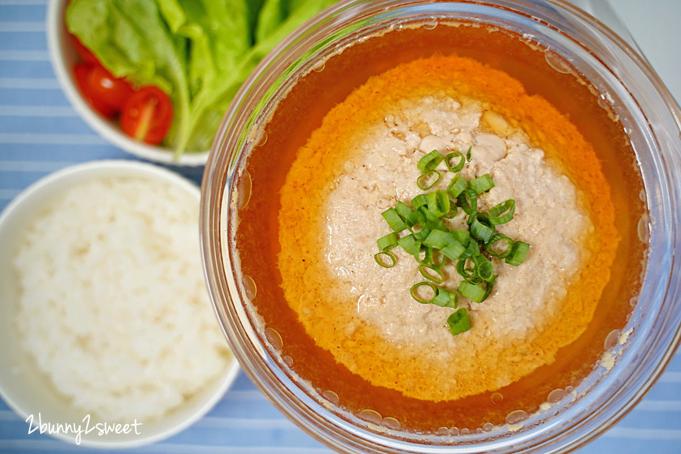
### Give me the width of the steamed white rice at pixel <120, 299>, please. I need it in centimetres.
approximately 10.7 cm

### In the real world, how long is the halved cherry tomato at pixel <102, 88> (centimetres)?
approximately 2.6 cm

